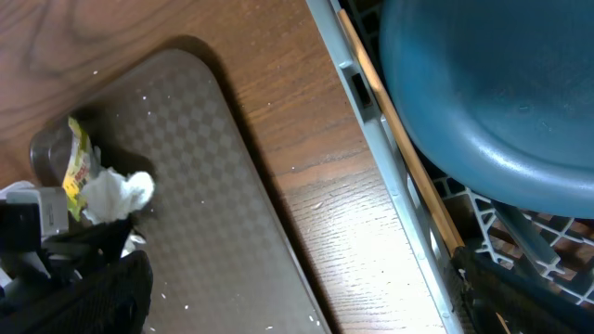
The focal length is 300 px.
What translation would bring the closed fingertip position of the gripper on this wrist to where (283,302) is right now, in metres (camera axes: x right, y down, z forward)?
(-0.012, 0.117, 0.237)

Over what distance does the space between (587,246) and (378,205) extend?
15.2 centimetres

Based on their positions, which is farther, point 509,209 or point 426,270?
point 509,209

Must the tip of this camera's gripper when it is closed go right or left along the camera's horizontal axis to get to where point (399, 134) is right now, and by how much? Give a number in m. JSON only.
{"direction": "right", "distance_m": 0.060}

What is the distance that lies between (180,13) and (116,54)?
90 millimetres

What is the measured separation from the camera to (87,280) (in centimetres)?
7.2

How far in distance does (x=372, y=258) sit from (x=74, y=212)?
35.1cm

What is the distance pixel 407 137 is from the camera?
0.175 m

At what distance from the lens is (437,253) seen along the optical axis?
0.558ft

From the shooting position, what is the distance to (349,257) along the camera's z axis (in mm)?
293

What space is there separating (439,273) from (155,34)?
0.308m

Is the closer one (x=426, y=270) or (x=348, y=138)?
(x=426, y=270)

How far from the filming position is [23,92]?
1.204 ft

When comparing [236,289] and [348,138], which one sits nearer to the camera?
[348,138]

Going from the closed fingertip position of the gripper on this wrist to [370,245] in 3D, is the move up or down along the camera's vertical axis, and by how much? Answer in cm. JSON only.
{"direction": "down", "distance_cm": 4.0}

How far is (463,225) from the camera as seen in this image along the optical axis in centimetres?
24.1

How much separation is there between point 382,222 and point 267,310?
17.4cm

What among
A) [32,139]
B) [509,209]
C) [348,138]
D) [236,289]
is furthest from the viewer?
[32,139]

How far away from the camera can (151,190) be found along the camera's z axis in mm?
342

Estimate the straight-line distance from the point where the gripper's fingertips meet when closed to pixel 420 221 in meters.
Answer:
0.098

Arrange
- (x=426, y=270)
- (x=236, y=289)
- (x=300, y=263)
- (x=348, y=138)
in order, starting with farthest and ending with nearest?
1. (x=236, y=289)
2. (x=300, y=263)
3. (x=348, y=138)
4. (x=426, y=270)

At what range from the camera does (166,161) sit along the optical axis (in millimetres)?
324

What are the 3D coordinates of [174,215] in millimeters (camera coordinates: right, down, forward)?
(-137, 57, 344)

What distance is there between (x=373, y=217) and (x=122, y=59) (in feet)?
0.972

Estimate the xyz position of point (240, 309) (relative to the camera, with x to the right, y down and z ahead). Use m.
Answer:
(-0.063, 0.171, 0.355)

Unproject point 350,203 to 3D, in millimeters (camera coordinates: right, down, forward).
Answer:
(51, 35, 276)

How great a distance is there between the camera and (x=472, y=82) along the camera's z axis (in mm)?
135
